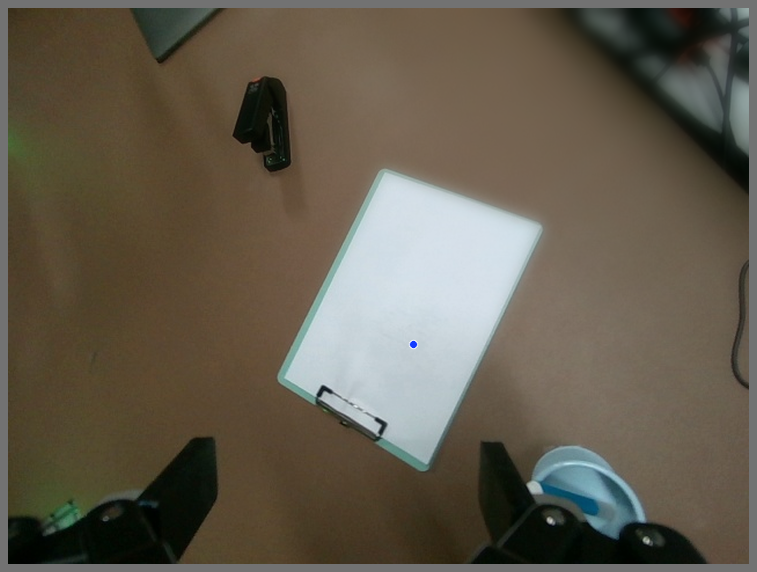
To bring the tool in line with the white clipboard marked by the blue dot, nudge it right.
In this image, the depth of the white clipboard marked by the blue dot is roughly 527 millimeters.
